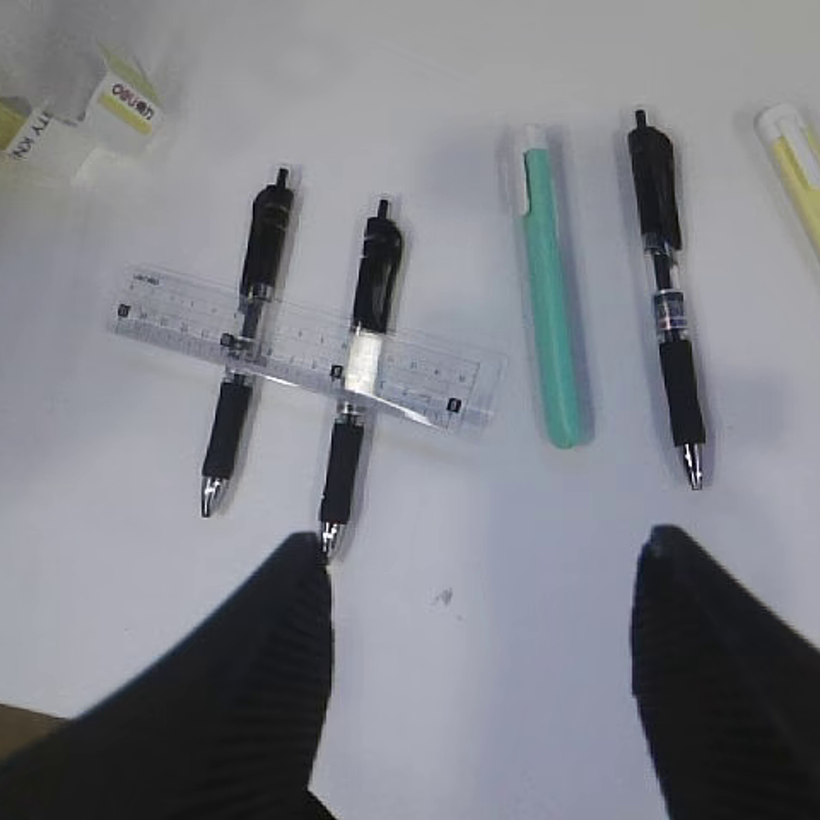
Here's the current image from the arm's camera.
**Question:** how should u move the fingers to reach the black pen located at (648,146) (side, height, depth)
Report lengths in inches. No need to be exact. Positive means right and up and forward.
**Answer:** [3, 1, 9]

